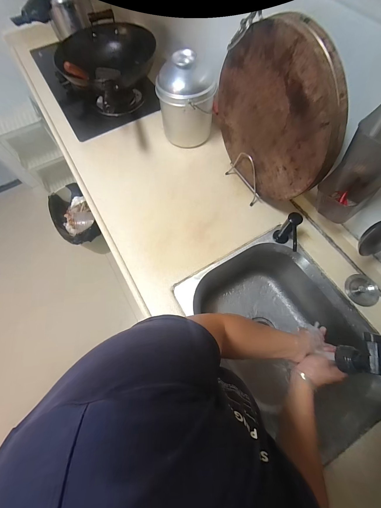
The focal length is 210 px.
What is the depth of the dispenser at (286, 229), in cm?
59.4
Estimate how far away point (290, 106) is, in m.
0.500
